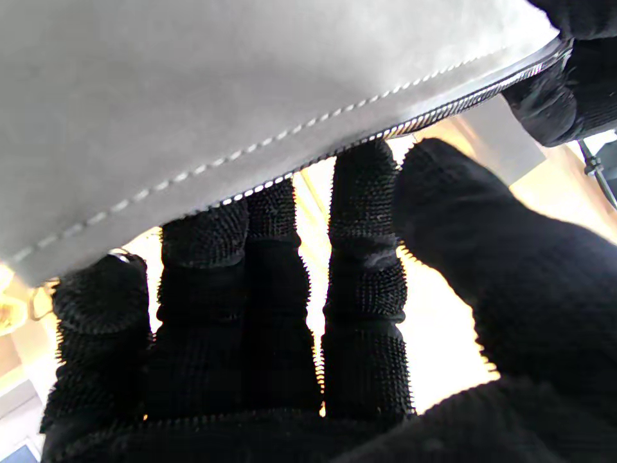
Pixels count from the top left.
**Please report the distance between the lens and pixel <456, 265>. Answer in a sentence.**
Pixel <456, 265> lies at roughly 6.9cm from the camera.

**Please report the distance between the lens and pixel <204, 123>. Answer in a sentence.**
Pixel <204, 123> lies at roughly 6.9cm from the camera.

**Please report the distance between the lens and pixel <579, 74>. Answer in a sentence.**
Pixel <579, 74> lies at roughly 17.8cm from the camera.

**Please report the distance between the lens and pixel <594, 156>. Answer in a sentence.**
Pixel <594, 156> lies at roughly 96.2cm from the camera.

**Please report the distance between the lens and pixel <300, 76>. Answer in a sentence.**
Pixel <300, 76> lies at roughly 8.0cm from the camera.

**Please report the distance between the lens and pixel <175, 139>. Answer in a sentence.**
Pixel <175, 139> lies at roughly 6.6cm from the camera.

